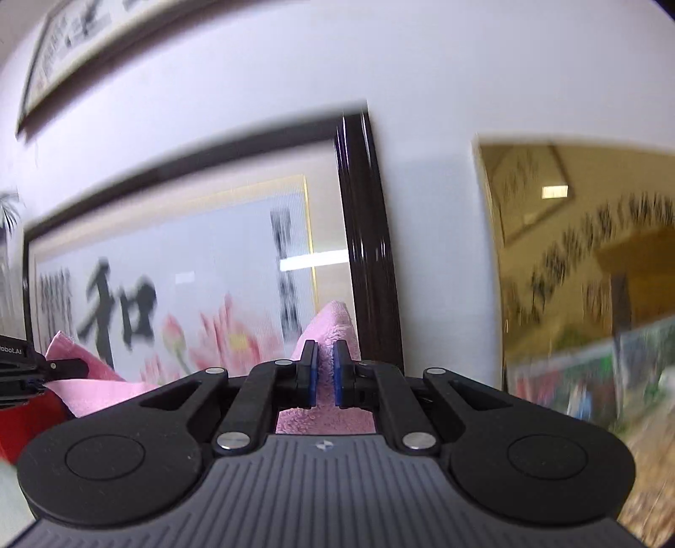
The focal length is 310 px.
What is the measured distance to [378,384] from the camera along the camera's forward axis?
8.5 cm

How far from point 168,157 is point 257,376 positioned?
0.438 metres

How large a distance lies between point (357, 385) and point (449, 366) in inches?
13.29

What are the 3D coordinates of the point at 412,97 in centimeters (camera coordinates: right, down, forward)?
(10.8, -22.8, 34.4)

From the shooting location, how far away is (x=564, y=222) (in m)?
0.299

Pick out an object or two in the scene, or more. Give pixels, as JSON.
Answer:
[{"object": "towel", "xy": [333, 325]}]

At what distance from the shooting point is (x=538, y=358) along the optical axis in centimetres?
31.3

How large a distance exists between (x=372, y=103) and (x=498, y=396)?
378 mm

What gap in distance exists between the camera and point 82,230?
44.6 cm

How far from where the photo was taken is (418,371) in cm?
39.0

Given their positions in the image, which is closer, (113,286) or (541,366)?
(541,366)

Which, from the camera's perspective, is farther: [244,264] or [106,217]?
[106,217]

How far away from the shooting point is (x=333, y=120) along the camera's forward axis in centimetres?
35.3

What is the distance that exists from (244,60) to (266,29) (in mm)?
63

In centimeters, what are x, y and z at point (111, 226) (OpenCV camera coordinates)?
(-35.8, -8.3, 42.8)

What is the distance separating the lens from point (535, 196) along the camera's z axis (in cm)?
30.7

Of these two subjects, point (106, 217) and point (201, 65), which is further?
point (106, 217)

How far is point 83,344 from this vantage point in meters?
0.440
